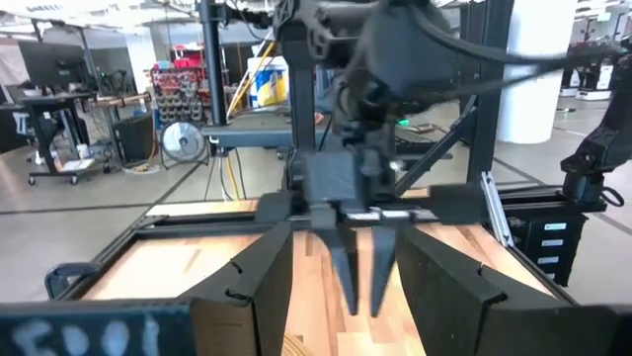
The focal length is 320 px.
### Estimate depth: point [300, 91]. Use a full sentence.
From where the picture was taken, point [300, 91] is about 61 centimeters away.

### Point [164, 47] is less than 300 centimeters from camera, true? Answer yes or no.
No.

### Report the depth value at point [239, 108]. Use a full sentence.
Along the camera's viewing axis, point [239, 108] is 125 centimeters out.

